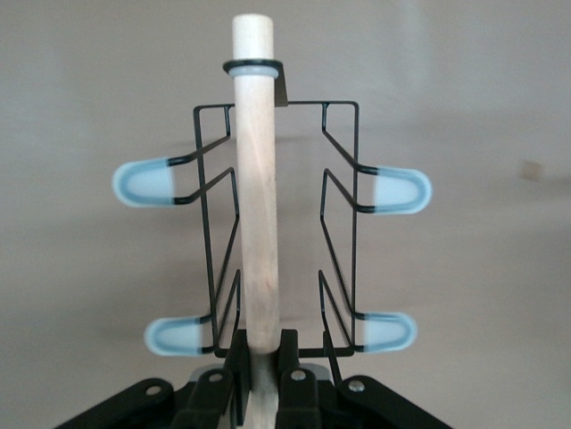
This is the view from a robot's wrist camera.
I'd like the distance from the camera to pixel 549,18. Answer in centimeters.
42 centimeters.
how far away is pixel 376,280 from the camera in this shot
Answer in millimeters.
475 millimeters.
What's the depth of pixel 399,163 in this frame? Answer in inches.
17 inches.
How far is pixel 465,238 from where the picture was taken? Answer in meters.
0.47 meters.
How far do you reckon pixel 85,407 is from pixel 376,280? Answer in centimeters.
45 centimeters.
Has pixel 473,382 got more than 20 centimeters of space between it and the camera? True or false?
True.
